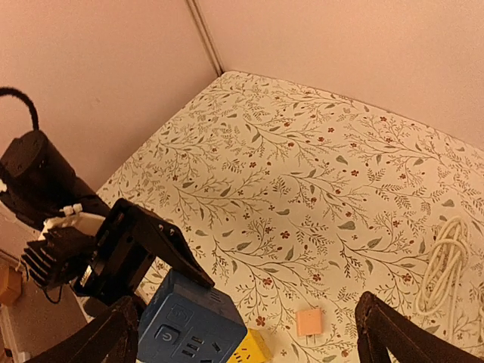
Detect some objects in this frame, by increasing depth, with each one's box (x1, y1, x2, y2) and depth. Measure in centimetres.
- white rope: [414, 216, 470, 343]; 31.9 cm
- orange square block: [296, 308, 323, 337]; 35.1 cm

